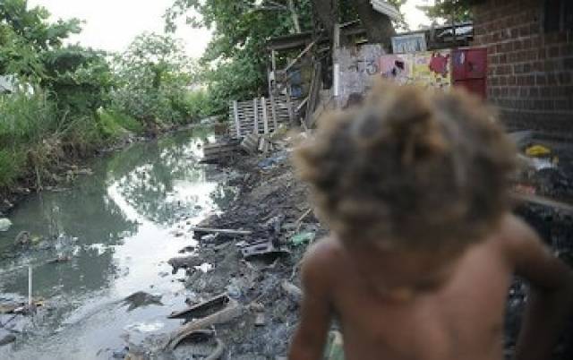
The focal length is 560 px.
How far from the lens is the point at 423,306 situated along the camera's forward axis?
1182 millimetres

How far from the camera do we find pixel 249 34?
20203 millimetres

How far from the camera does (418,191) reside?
2.94 ft

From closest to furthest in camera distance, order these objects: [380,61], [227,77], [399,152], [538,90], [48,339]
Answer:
[399,152] → [538,90] → [48,339] → [380,61] → [227,77]

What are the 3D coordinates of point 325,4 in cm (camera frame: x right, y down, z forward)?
(103, -465, 1486)

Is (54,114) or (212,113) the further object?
(212,113)

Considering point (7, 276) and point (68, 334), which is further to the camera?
point (7, 276)

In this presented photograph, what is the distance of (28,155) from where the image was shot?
15.9m

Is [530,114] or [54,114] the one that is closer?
[530,114]

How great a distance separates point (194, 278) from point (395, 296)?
22.2 ft

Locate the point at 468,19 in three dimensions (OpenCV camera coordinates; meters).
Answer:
(4.65, -4.10, 14.33)

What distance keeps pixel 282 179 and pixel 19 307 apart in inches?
213

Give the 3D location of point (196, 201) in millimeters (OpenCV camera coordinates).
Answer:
(-2062, 503, 12875)

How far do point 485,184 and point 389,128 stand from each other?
20 cm

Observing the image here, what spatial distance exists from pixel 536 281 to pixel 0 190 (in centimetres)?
1460

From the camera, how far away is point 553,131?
4.41m

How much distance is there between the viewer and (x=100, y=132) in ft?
82.0

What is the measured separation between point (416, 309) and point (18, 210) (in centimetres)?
1387

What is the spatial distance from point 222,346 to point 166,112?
30.1m

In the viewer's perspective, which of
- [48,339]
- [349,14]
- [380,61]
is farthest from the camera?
[349,14]

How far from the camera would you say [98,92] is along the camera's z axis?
22.0 m

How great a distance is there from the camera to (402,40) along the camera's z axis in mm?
11727

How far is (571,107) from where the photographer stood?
4.53 metres
